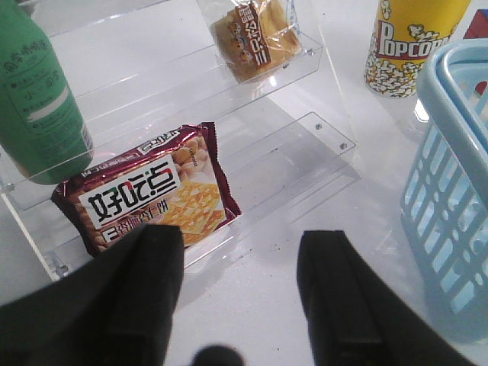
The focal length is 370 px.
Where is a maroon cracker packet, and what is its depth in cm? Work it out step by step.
Position in the image: (168, 181)
Endpoints: (80, 234), (220, 168)
Span in the image = sqrt((220 - 80)**2 + (234 - 168)**2) = 155 px
Actual span ~ 13.5 cm
Distance from the camera = focal length * actual span / span in the image = 370 * 13.5 / 155 = 32.2 cm
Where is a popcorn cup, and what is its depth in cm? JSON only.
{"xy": [412, 28], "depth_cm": 47.0}
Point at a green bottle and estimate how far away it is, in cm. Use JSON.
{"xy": [44, 136], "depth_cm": 28.8}
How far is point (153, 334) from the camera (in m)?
0.08
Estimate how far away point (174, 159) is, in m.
0.32
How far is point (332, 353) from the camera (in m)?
0.07
